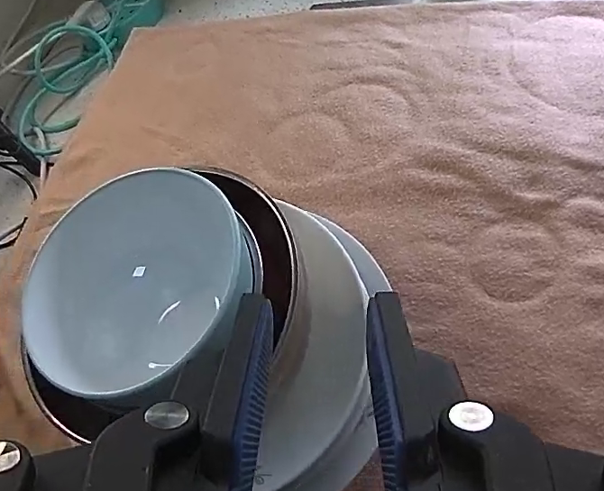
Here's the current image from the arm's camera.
Of the surface at <139, 450> and the surface at <270, 176>, the one with the larger depth is the surface at <270, 176>.
The depth gap between the surface at <61, 447> and the farther surface at <56, 32> is 205 millimeters.
From the lens, the surface at <24, 213> is about 506 millimeters away.
Of the surface at <434, 452> and the surface at <410, 145>, nearest the camera position is the surface at <434, 452>.
